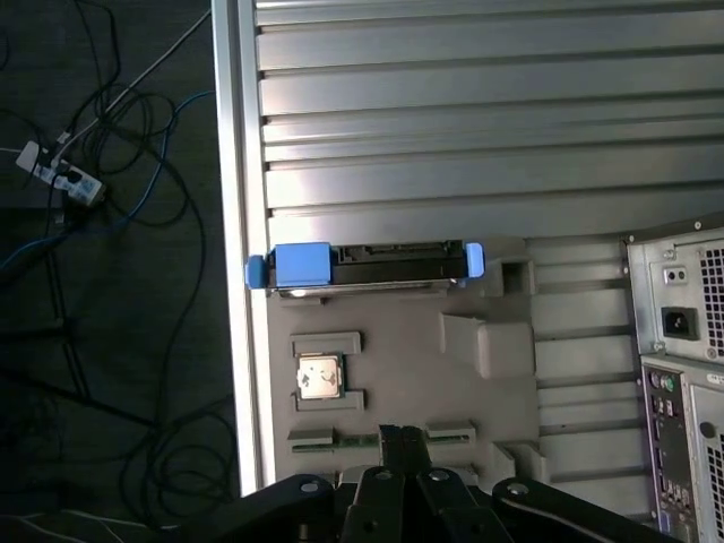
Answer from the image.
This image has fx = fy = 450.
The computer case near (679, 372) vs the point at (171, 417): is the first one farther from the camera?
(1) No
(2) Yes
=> (1) No
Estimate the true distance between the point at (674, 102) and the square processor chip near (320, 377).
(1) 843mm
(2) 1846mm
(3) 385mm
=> (3) 385mm
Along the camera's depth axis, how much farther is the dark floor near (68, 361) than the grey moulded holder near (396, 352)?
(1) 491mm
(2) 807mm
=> (2) 807mm
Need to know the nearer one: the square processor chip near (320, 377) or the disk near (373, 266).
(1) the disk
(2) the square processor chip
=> (1) the disk
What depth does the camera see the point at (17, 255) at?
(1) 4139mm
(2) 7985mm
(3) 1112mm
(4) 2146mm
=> (3) 1112mm
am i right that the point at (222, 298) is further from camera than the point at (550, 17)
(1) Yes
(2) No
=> (1) Yes
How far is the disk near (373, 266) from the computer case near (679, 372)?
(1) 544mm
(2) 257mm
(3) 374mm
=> (2) 257mm
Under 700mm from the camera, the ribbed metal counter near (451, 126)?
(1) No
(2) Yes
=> (2) Yes
